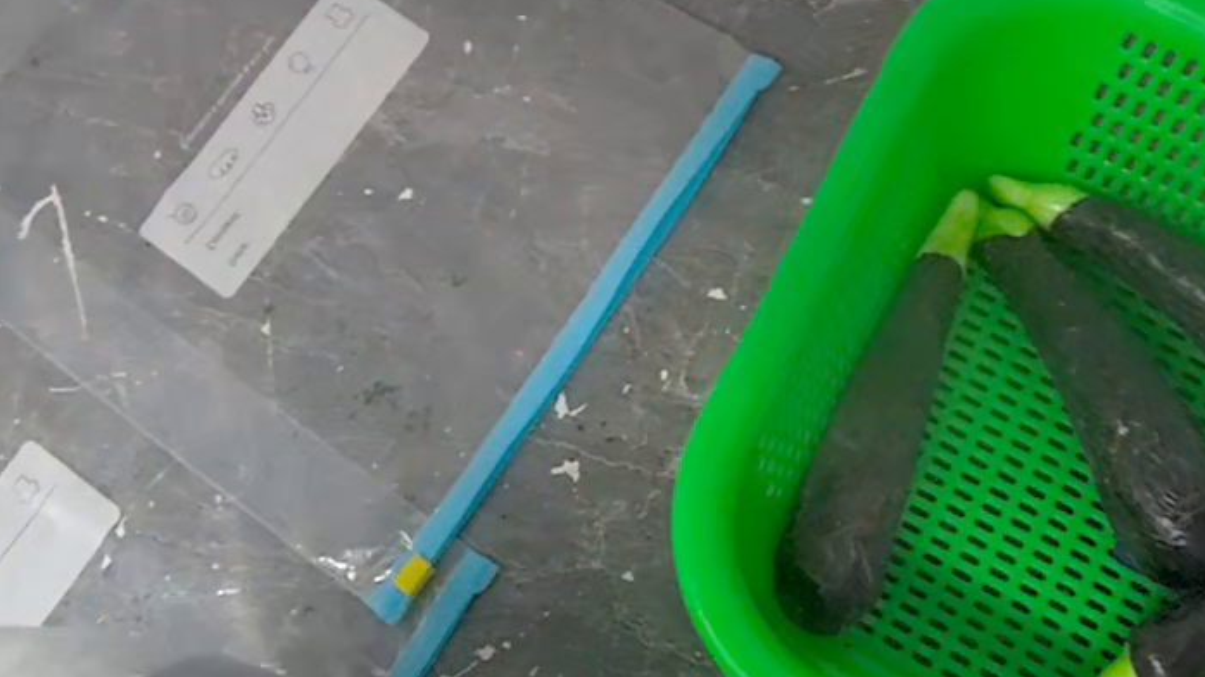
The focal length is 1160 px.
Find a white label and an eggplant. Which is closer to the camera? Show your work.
White label: pixel (354, 44), depth ≈ 50.3 cm
Eggplant: pixel (1148, 455), depth ≈ 39.6 cm
Compare the depths: 39.6 < 50.3
Answer: eggplant
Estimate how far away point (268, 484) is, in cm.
45.7
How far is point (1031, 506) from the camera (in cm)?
43.2
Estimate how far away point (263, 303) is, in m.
0.476
